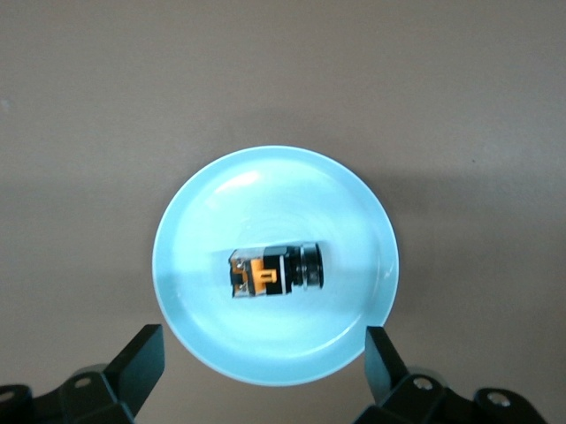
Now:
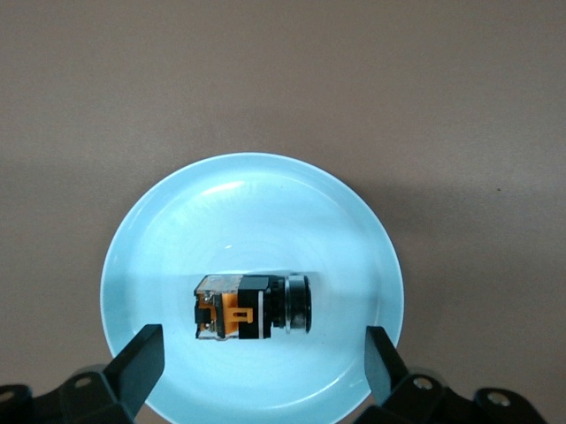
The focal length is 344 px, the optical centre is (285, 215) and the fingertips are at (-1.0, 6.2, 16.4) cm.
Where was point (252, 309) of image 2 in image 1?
[275, 270]
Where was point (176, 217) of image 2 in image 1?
[208, 204]
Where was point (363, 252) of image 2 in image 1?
[363, 224]
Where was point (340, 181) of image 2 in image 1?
[340, 164]
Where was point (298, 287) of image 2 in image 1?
[311, 252]
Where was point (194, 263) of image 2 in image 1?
[225, 240]
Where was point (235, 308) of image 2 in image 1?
[262, 271]
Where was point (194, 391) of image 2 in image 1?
[232, 345]
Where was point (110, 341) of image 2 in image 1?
[164, 306]
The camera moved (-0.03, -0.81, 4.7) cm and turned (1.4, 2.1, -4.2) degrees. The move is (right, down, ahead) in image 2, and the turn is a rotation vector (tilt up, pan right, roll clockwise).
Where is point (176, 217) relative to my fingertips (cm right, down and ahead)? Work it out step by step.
In image 1: (208, 204)
Lens distortion: small
Corrected for the turn = (208, 204) rotated by (-1.4, -2.1, 4.2) degrees = (195, 206)
Parallax in x = 195 - 176 = 19 px
Pixels from centre = 195 - 285 = -90 px
Depth = (focal length × move right - pixels from centre × move ahead) / parallax = (344 × (-0.03) - (-90) × 4.7) / 19 = (-10.32 - (-423)) / 19 = 412.68 / 19 = 21.7 cm
Right of the camera = (x - centre x) × depth / focal length = (176 - 285) × 21.7 / 344 = -6.9 cm
Down from the camera = (y - centre y) × depth / focal length = (217 - 215) × 21.7 / 344 = 0.1 cm
From the fingertips = (right, down, depth) - fingertips = (-6.9, 0.1, 21.7) - (-1.0, 6.2, 16.4) = (-5.9, -6.1, 5.3) cm
Would the fingertips close on that exact spot? no
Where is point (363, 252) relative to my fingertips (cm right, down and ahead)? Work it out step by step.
In image 1: (363, 224)
Lens distortion: small
Corrected for the turn = (363, 224) rotated by (-1.4, -2.1, 4.2) degrees = (349, 238)
Parallax in x = 349 - 363 = -14 px
Pixels from centre = 349 - 285 = 64 px
Depth = (focal length × move right - pixels from centre × move ahead) / parallax = (344 × (-0.03) - 64 × 4.7) / (-14) = (-10.32 - 300.8) / (-14) = -311.12 / (-14) = 22.2 cm
Right of the camera = (x - centre x) × depth / focal length = (363 - 285) × 22.2 / 344 = 5.0 cm
Down from the camera = (y - centre y) × depth / focal length = (252 - 215) × 22.2 / 344 = 2.4 cm
From the fingertips = (right, down, depth) - fingertips = (5.0, 2.4, 22.2) - (-1.0, 6.2, 16.4) = (6.0, -3.8, 5.8) cm
Would the fingertips close on that exact spot? no
